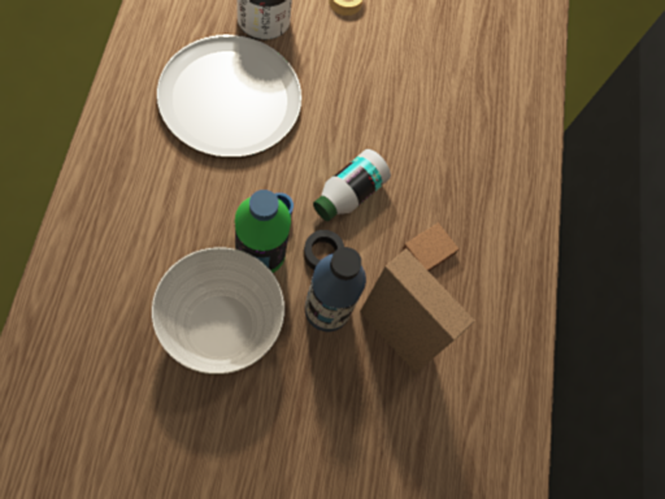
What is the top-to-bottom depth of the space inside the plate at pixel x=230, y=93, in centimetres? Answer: 1.2 centimeters
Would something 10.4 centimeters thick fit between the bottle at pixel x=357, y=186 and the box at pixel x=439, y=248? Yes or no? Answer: no
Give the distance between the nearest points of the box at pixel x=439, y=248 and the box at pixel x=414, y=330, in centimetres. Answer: 6.2 centimeters
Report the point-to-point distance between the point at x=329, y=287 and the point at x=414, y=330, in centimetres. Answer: 10.5 centimeters
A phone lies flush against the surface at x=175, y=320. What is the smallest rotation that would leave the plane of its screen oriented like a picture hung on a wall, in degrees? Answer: 33°
